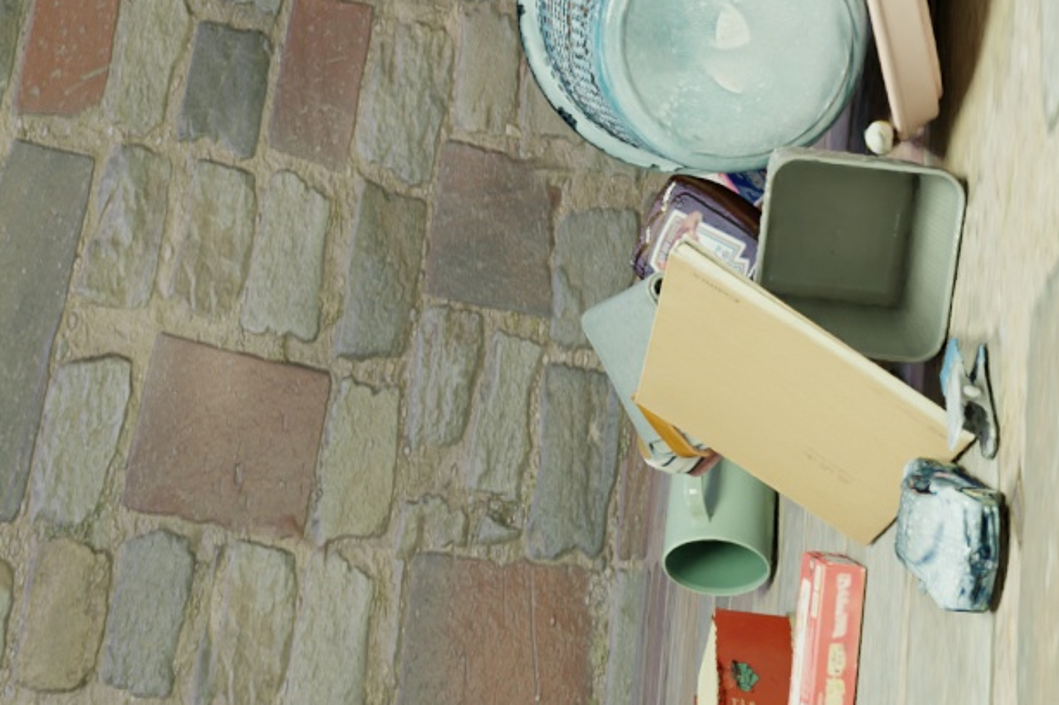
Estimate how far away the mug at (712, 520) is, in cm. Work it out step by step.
Edges: (720, 460), (719, 596)
True span ≈ 10.4 cm
Apparent span = sqrt((720 - 719)^2 + (596 - 460)^2) = 136 px
Focal length ≈ 1590 px
Depth = focal length * true span / apparent span = 1590 * 10.4 / 136 = 121.6 cm
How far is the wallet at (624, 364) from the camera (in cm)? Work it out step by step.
Edges: (630, 285), (687, 474)
True span ≈ 11.3 cm
Apparent span = sqrt((687 - 630)^2 + (474 - 285)^2) = 197 px
Depth = focal length * true span / apparent span = 1590 * 11.3 / 197 = 91.2 cm
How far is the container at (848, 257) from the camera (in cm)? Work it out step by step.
Edges: (870, 157), (870, 359)
True span ≈ 9.9 cm
Apparent span = 359 - 157 = 202 px
Depth = focal length * true span / apparent span = 1590 * 9.9 / 202 = 77.9 cm
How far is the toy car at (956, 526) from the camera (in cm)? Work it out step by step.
Edges: (949, 462), (949, 611)
True span ≈ 6.0 cm
Apparent span = 611 - 462 = 149 px
Depth = focal length * true span / apparent span = 1590 * 6.0 / 149 = 64.0 cm
